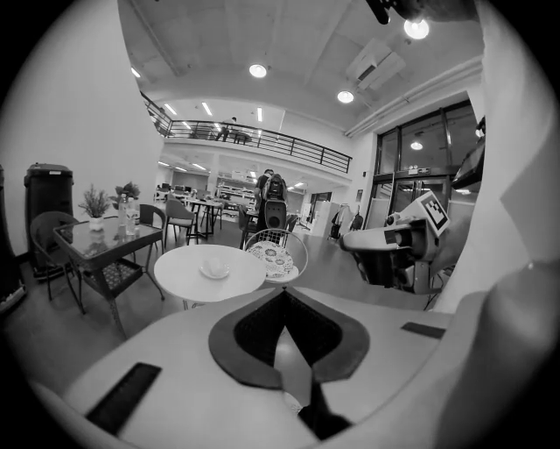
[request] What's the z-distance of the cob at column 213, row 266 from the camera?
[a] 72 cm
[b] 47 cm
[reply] b
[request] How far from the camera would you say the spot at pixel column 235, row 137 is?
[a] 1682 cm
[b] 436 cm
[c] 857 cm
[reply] b
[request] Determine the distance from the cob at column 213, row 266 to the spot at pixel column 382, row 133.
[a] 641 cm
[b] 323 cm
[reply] a
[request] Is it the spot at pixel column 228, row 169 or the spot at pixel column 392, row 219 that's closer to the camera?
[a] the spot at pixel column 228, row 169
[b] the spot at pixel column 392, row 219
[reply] b
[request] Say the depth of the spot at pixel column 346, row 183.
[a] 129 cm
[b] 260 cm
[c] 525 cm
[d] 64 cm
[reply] c
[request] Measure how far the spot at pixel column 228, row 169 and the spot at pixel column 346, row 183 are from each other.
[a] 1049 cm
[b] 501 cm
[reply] b
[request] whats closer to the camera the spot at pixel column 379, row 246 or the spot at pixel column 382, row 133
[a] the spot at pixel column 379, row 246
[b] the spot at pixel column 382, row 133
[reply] a
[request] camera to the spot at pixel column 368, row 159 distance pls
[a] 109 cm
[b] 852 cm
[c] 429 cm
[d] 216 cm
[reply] c
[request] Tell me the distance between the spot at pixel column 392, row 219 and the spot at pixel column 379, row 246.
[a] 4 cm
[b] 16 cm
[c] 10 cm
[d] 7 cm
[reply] c
